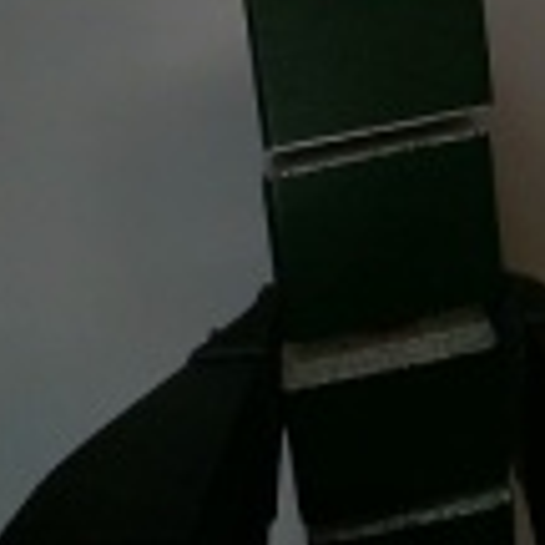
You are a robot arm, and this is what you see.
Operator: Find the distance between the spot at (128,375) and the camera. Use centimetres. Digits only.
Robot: 20.6
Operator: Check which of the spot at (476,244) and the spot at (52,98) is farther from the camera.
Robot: spot at (52,98)
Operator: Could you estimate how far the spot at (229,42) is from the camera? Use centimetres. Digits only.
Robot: 19.8
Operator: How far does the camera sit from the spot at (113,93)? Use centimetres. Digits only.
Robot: 20.2
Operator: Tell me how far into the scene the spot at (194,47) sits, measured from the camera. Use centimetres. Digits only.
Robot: 19.9
